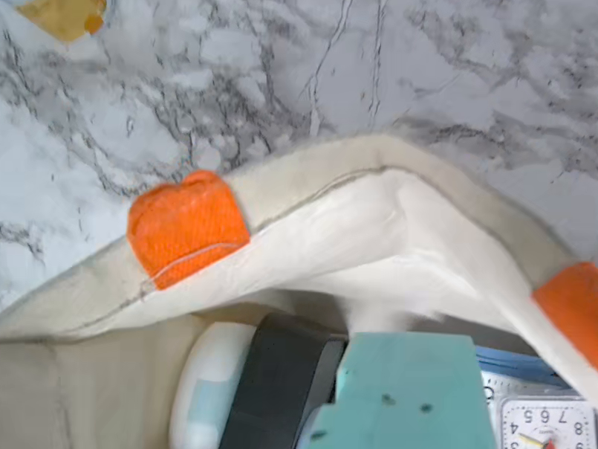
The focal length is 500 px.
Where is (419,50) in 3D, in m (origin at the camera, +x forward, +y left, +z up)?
(0.432, -0.106, 0.139)

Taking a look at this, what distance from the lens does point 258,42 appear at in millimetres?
482

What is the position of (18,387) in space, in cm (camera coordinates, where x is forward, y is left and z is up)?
(18.9, 9.1, -5.3)

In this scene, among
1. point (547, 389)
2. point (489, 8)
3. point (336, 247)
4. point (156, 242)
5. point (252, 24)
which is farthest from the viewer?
point (252, 24)

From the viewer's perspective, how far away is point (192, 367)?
32.6 cm

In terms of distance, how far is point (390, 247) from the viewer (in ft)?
0.684

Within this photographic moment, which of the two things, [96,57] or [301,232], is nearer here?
[301,232]

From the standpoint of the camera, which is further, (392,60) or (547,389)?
(392,60)

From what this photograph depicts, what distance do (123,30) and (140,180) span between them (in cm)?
13.9

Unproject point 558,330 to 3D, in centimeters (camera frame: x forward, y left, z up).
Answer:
(15.0, -8.6, -3.3)

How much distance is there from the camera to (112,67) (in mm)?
524

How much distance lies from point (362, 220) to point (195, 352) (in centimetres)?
18.0

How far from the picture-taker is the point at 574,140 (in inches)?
14.64

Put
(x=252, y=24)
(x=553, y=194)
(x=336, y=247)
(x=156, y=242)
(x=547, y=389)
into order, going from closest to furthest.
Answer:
1. (x=156, y=242)
2. (x=336, y=247)
3. (x=547, y=389)
4. (x=553, y=194)
5. (x=252, y=24)

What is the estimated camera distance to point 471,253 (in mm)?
178

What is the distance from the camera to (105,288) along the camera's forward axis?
185 mm

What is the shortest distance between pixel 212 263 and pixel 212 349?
15.3 cm

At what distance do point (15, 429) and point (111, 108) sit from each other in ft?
1.217

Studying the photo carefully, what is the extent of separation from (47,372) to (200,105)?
0.322 m

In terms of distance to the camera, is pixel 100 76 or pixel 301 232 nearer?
pixel 301 232

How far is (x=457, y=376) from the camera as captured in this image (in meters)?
0.087

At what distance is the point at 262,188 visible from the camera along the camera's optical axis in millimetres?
182

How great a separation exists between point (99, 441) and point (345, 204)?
0.458ft
